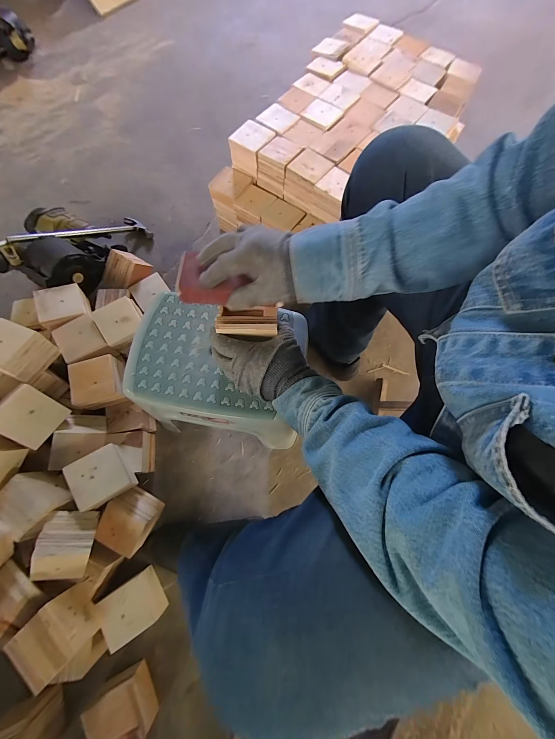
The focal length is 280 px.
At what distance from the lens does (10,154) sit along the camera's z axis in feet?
3.497

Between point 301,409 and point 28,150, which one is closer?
point 301,409

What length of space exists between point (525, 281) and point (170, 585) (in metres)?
0.875

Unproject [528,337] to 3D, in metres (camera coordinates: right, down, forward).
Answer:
(0.179, -0.022, 0.202)

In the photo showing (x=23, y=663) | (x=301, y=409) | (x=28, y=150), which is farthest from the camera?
(x=28, y=150)

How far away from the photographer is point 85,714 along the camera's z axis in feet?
1.848

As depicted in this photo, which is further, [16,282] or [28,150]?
[28,150]

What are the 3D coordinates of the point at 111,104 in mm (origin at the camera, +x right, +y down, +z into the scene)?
(-682, -1090, 1164)

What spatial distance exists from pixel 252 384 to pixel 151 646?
70.9 centimetres

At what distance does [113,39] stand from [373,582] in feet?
7.023

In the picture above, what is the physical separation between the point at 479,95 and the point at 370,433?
72.99 inches

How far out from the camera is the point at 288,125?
30.88 inches

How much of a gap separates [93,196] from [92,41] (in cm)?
93.4

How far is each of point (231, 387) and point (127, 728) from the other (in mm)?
720

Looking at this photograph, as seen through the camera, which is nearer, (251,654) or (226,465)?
(251,654)

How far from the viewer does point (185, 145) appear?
43.53 inches

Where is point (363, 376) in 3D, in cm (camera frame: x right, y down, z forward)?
(24.5, 1.9, 80.9)

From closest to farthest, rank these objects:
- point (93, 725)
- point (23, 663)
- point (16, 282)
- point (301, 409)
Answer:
1. point (301, 409)
2. point (23, 663)
3. point (93, 725)
4. point (16, 282)

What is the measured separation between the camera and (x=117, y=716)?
1.863ft

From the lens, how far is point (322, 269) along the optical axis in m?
0.331

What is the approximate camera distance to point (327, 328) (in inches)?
26.15

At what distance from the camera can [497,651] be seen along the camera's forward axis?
15.8cm

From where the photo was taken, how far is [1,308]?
89.9 cm
